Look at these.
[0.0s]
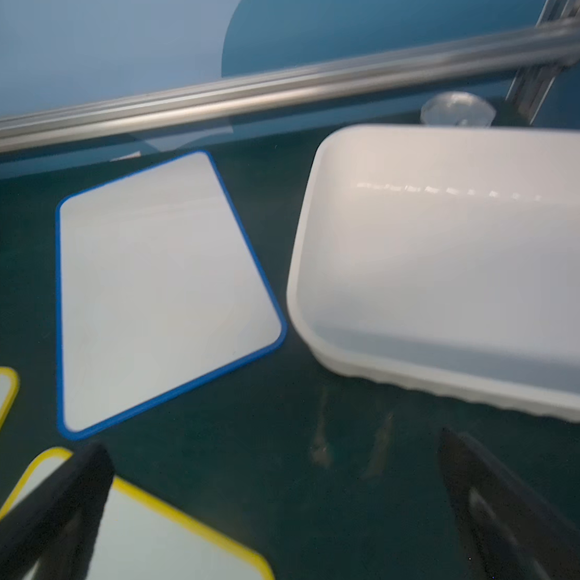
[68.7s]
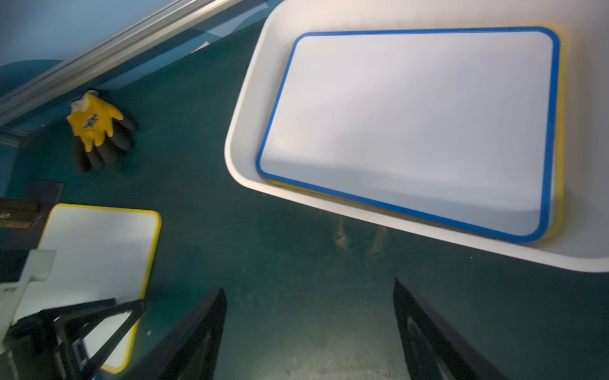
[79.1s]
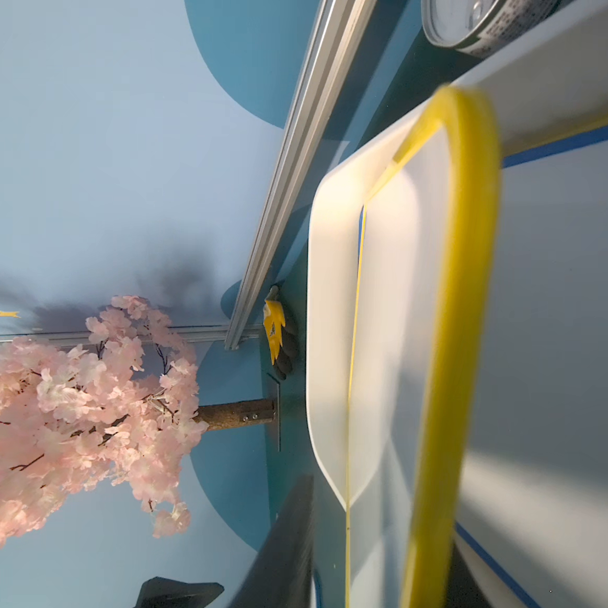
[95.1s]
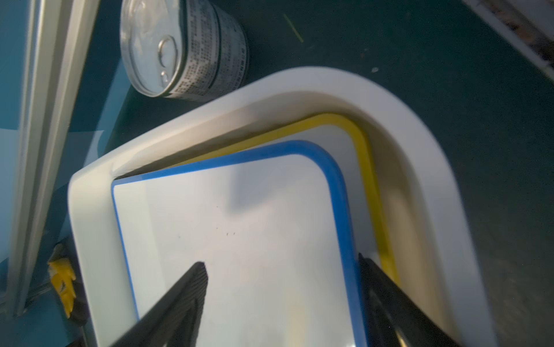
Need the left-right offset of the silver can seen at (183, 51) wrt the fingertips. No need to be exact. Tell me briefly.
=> Approximately 6 cm to the left.
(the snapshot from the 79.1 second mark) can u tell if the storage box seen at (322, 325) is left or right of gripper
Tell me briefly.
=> That's left.
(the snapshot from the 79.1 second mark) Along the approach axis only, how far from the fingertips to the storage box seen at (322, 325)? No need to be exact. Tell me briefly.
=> Approx. 24 cm.
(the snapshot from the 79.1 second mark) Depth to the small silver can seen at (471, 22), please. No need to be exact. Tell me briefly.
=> 16 cm.
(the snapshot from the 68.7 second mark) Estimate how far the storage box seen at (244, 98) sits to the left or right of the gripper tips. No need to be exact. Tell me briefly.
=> Best guess: 8 cm to the left.
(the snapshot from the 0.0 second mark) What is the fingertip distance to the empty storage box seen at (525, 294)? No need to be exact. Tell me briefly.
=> Around 33 cm to the empty storage box seen at (525, 294).
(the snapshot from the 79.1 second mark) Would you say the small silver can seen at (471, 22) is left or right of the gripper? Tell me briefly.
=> right
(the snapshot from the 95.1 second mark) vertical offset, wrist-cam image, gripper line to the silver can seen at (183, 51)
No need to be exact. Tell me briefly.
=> 9 cm up in the tool frame.
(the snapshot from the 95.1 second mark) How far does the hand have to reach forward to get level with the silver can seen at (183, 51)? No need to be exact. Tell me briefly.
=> It's 7 cm.
